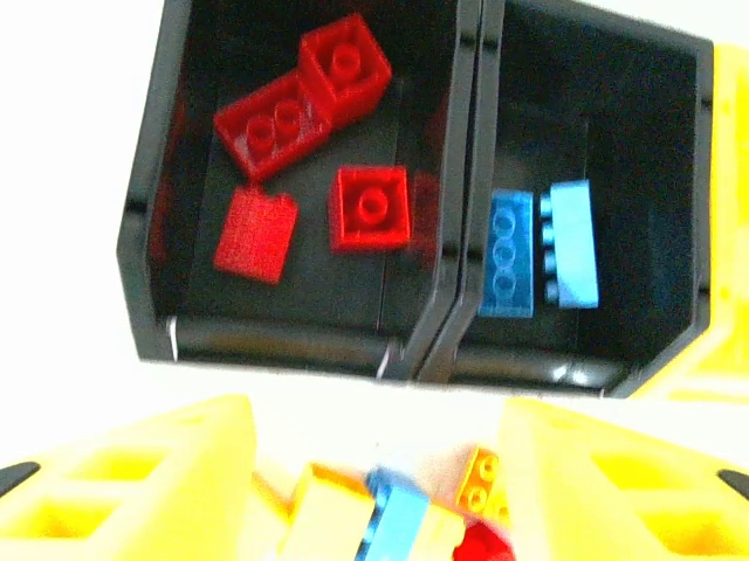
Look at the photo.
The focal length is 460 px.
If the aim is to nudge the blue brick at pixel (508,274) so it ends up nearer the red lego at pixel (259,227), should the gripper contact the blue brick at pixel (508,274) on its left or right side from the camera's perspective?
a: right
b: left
a: right
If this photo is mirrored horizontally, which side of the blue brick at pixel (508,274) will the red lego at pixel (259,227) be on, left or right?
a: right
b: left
a: right
